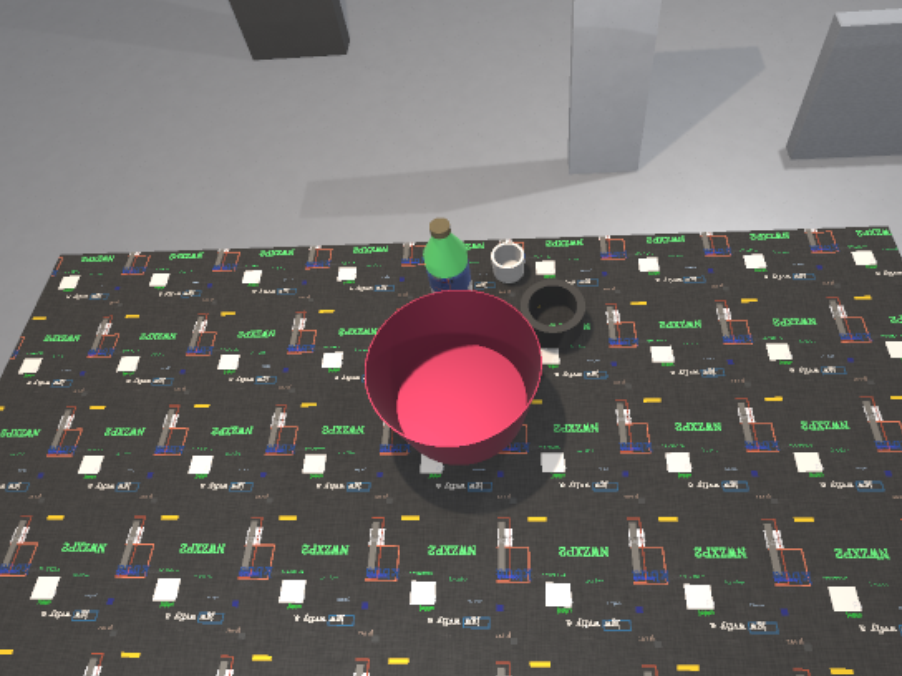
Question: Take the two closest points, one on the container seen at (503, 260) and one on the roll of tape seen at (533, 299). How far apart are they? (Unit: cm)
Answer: 4.9

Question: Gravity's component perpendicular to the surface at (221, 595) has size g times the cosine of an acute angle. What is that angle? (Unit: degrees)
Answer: 0

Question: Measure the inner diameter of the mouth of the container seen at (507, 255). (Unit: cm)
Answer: 4.6

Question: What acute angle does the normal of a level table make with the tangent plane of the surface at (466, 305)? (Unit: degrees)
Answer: 11

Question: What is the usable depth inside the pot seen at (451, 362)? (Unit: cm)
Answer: 11.6

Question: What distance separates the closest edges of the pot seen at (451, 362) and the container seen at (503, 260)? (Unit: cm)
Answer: 12.1

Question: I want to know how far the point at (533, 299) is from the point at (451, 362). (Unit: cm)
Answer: 16.4

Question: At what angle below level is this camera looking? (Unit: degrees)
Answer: 58

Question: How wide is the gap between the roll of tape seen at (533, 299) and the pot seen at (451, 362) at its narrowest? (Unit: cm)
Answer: 4.2

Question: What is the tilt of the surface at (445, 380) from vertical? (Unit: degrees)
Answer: 90

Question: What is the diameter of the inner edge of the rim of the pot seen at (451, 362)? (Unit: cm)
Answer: 24.1

